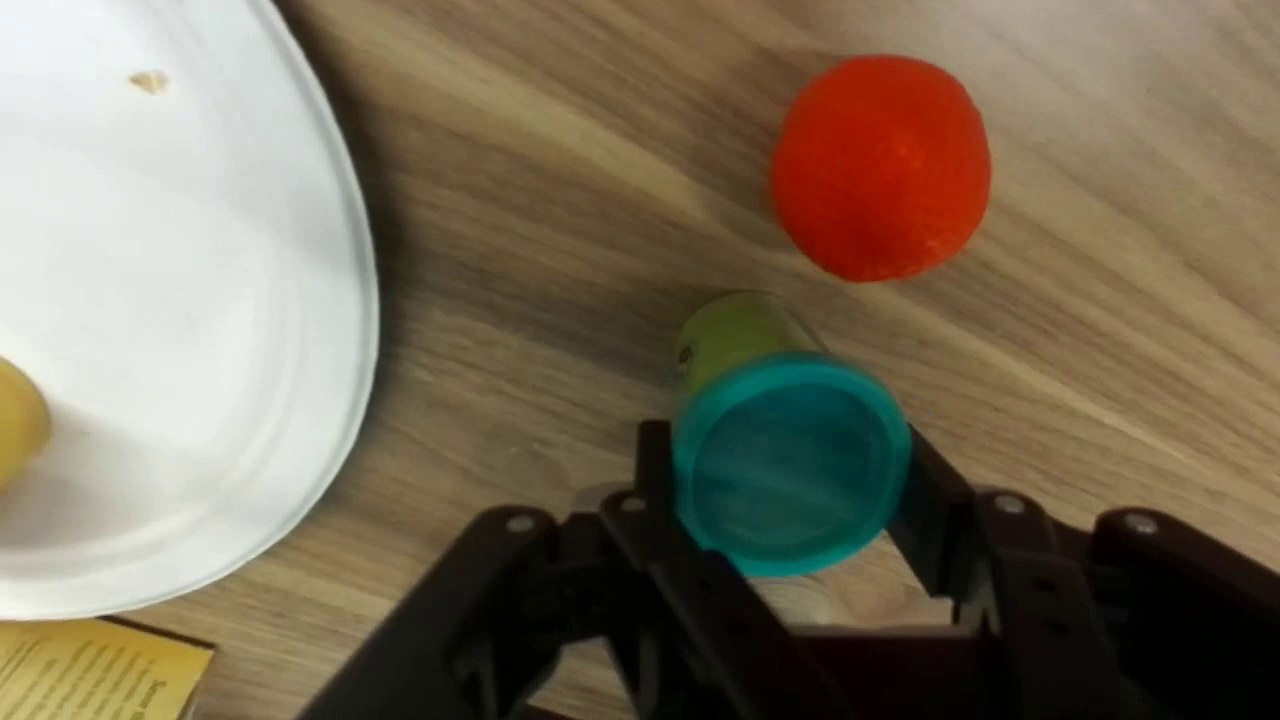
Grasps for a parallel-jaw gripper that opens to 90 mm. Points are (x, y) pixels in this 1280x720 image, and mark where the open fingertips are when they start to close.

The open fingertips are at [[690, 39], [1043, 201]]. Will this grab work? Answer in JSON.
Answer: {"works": true}

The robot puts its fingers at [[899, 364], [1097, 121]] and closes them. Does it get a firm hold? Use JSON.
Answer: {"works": false, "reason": "misses"}

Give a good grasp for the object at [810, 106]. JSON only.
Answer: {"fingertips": [[765, 281], [969, 13]]}

